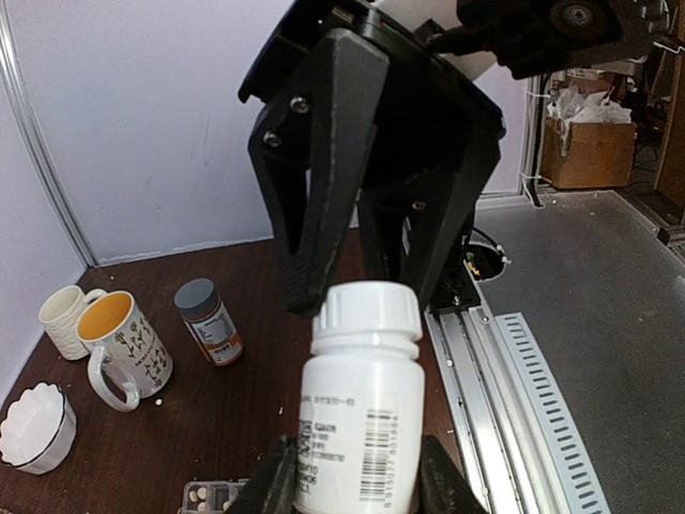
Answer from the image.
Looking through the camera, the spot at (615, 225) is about 0.573 m away.
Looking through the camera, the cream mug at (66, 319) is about 0.426 m away.
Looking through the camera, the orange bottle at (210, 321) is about 0.391 m away.
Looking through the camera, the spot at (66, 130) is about 0.557 m away.
